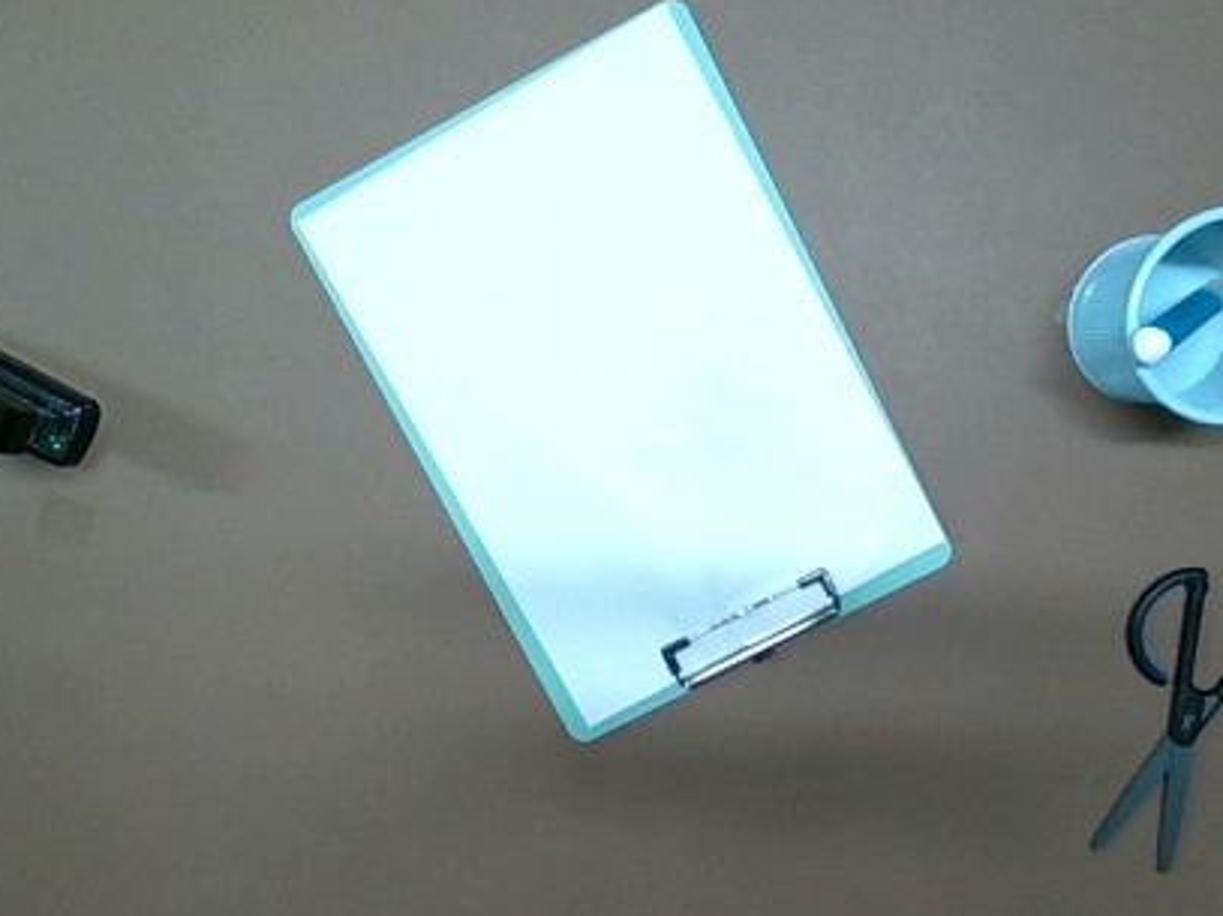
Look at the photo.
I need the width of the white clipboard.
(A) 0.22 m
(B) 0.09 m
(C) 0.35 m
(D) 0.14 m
(A)
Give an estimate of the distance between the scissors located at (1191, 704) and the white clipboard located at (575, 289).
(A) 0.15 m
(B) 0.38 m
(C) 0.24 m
(B)
